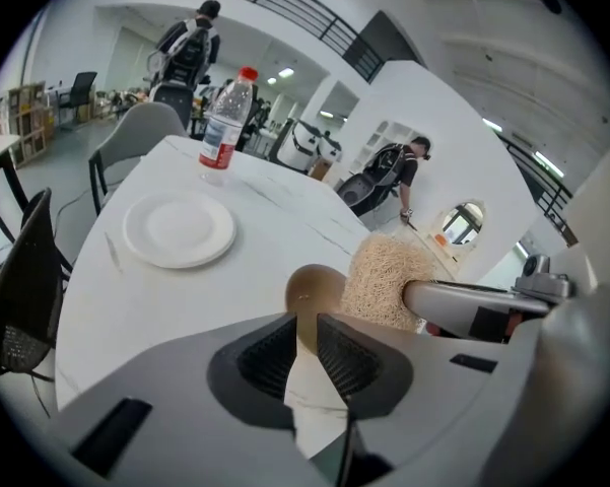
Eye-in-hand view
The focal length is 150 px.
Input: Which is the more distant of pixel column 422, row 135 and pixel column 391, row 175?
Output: Out of pixel column 422, row 135 and pixel column 391, row 175, the one further from the camera is pixel column 422, row 135.
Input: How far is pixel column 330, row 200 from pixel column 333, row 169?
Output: In the real scene, pixel column 330, row 200 and pixel column 333, row 169 are separated by 2.118 metres, point to point.
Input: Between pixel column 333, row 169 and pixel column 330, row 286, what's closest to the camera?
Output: Looking at pixel column 333, row 169 and pixel column 330, row 286, what sits nearer the lens is pixel column 330, row 286.
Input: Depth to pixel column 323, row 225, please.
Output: The camera sees pixel column 323, row 225 at a depth of 0.395 metres.
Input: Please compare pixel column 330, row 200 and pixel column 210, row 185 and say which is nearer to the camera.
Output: Comparing how far pixel column 330, row 200 and pixel column 210, row 185 are from the camera, the nearer is pixel column 210, row 185.
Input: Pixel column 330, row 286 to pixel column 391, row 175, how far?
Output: As the crow flies, pixel column 330, row 286 to pixel column 391, row 175 is 1.584 metres.
